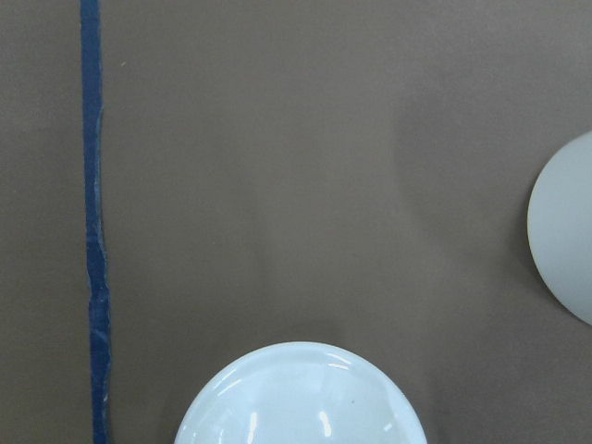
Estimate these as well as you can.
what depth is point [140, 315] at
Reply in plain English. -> Somewhere near 19.7 centimetres.
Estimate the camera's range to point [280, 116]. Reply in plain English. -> Its depth is about 20.9 centimetres.
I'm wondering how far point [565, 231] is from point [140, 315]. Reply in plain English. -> 18.9 centimetres or so.
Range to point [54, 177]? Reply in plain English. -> 20.4 centimetres or so.
